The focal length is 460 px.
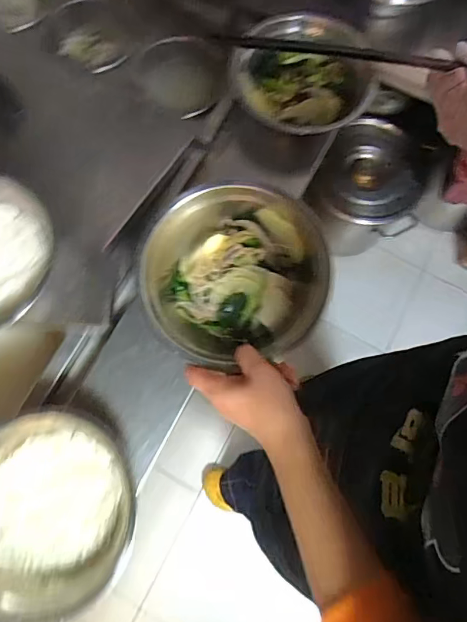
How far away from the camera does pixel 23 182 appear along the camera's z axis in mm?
552

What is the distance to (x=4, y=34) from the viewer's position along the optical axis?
0.685m

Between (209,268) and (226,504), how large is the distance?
36.89 inches

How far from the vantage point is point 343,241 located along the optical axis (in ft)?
4.073

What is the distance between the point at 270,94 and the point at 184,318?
33.6cm

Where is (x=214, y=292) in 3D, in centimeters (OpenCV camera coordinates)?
(-1.9, -2.1, 47.3)

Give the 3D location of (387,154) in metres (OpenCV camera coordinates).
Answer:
(0.395, -0.405, 1.141)

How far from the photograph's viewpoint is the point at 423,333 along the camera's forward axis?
134.8cm

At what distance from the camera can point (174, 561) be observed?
49.44 inches

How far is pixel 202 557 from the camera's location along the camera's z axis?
1253 millimetres

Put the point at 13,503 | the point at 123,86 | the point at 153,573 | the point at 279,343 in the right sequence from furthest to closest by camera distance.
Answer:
1. the point at 153,573
2. the point at 123,86
3. the point at 13,503
4. the point at 279,343

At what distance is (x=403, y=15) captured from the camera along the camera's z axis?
2.194ft

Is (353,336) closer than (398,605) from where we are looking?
No

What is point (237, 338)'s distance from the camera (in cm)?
48.5

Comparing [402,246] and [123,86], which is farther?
[402,246]

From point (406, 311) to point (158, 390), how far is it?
3.344 feet

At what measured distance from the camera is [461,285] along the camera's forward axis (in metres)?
1.367

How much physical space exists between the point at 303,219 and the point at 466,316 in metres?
1.082

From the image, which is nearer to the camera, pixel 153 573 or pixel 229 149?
pixel 229 149

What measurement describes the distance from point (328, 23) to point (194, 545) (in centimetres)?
123.0

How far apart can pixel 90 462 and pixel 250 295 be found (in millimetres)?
268

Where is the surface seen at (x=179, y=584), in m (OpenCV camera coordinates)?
(-0.140, 0.695, 1.242)

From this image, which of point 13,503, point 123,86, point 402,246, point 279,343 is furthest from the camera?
point 402,246
